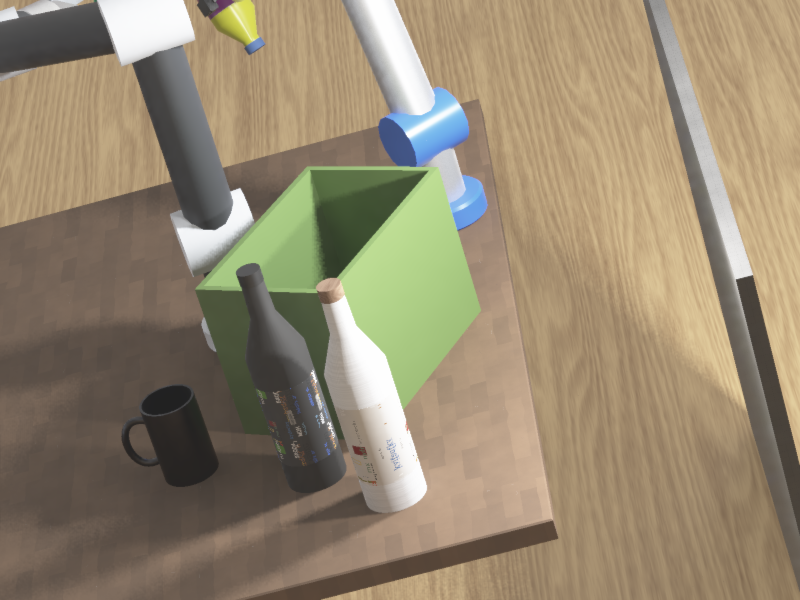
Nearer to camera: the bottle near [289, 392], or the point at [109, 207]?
The bottle near [289, 392]
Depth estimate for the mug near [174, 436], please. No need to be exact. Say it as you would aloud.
Three hundred eighty-five centimetres
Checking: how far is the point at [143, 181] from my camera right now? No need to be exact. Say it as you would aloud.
Six hundred thirty-three centimetres
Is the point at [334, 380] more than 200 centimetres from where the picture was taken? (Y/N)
Y
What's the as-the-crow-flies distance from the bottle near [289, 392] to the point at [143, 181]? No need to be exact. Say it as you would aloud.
Two hundred sixty-six centimetres
